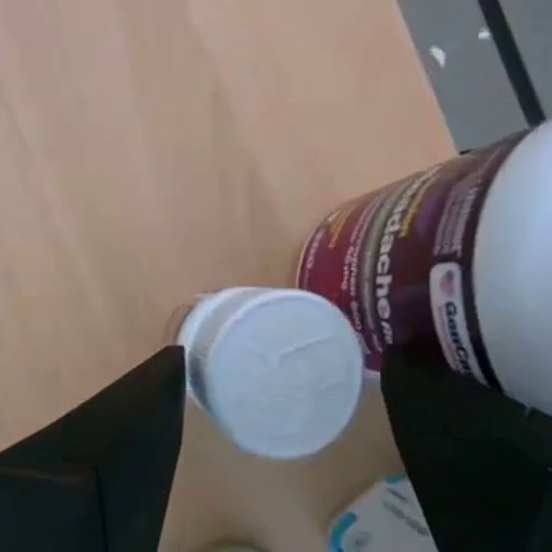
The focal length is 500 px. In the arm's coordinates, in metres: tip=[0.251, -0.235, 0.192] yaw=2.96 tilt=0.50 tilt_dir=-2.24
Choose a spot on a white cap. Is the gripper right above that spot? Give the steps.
White cap: pixel (269, 339)
Spot straight below the gripper: (284, 362)
Gap right in the picture: about -0.008 m
Gap up in the picture: about 0.006 m
Picture right, in the arm's axes = (cos(yaw), sin(yaw)) = (cos(2.96), sin(2.96)) = (-0.984, 0.181)
Picture up, in the arm's axes = (-sin(yaw), cos(yaw)) = (-0.181, -0.984)
Move = gap right * picture right + gap up * picture up = -0.008 * (-0.984, 0.181) + 0.006 * (-0.181, -0.984) = (0.007, -0.007) m
Target = tip + move = (0.251, -0.235) + (0.007, -0.007) = (0.258, -0.242) m
Distance to move = sqrt(0.007^2 + (-0.007)^2) = 0.010 m
Lined up (within 0.02 m)? 0.010 < 0.02, so yes
